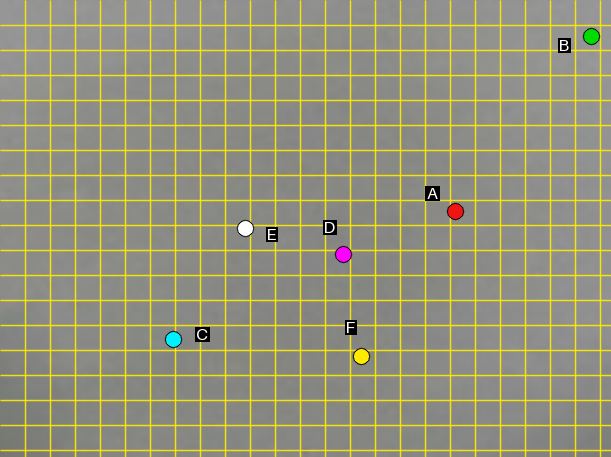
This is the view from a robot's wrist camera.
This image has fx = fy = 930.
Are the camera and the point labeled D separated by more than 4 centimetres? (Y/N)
Y.
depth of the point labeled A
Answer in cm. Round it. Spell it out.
Eleven centimetres.
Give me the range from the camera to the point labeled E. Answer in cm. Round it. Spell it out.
Eleven centimetres.
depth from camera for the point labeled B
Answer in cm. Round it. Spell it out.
Twelve centimetres.
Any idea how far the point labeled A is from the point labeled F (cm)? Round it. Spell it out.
Two centimetres.
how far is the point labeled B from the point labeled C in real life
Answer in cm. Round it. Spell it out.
Six centimetres.
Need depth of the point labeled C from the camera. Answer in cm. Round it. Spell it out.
Ten centimetres.
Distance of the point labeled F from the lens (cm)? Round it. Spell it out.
Ten centimetres.
